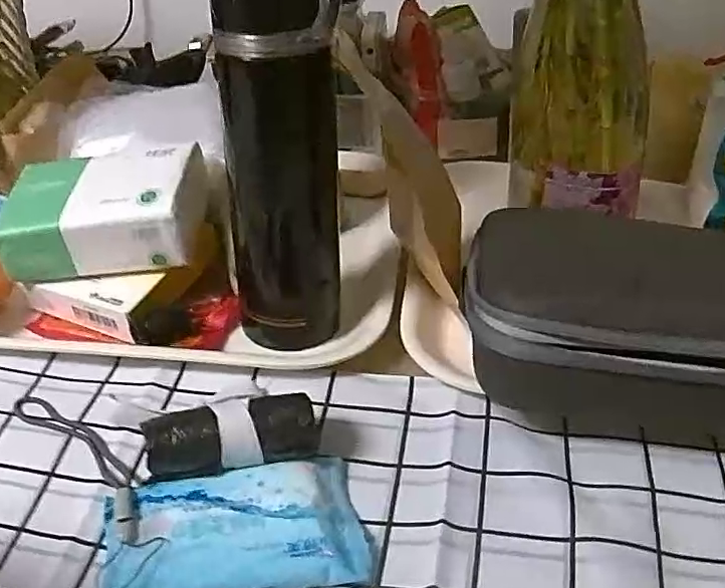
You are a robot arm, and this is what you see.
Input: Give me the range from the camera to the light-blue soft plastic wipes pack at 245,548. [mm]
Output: 329 mm
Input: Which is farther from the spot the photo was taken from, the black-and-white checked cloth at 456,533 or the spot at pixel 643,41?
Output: the spot at pixel 643,41
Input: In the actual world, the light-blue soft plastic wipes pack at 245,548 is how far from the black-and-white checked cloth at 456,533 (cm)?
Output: 10.3 cm
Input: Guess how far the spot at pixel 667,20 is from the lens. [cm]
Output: 91.8 cm
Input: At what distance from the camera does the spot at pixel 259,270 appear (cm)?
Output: 45.0 cm
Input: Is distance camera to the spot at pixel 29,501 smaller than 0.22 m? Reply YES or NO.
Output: NO
